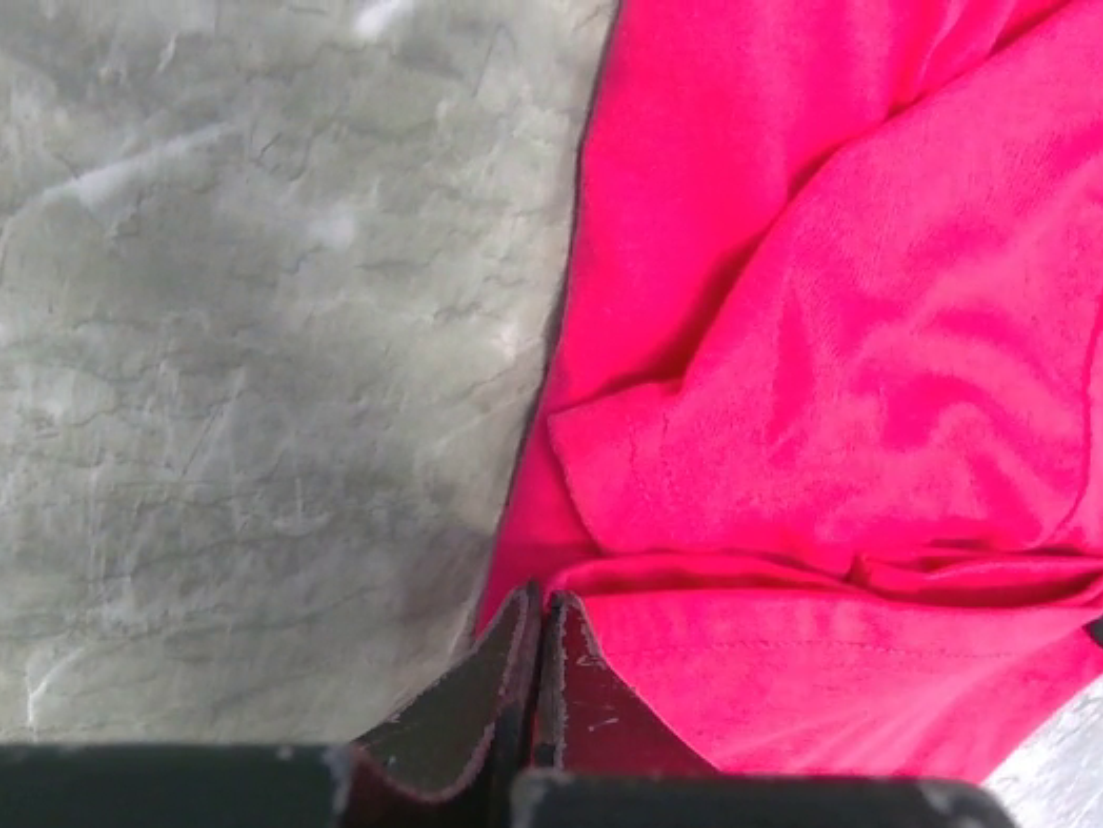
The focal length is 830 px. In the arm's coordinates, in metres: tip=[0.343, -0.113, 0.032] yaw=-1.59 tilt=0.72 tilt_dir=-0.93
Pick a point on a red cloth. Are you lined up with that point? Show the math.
Red cloth: pixel (840, 472)
Going straight down, the gripper lands at: (493, 559)
Gap right in the picture ~ 0.088 m
Gap up in the picture ~ 0.002 m
Picture right, in the arm's axes = (cos(yaw), sin(yaw)) = (cos(-1.59), sin(-1.59)) = (-0.019, -1.000)
Picture up, in the arm's axes = (-sin(yaw), cos(yaw)) = (1.000, -0.019)
Move = gap right * picture right + gap up * picture up = 0.088 * (-0.019, -1.000) + 0.002 * (1.000, -0.019) = (0.000, -0.088) m
Target = tip + move = (0.343, -0.113) + (0.000, -0.088) = (0.343, -0.201) m
Distance to move = sqrt(0.000**2 + (-0.088)**2) = 0.088 m
Lined up (within 0.02 m)? 0.088 >= 0.02, so no
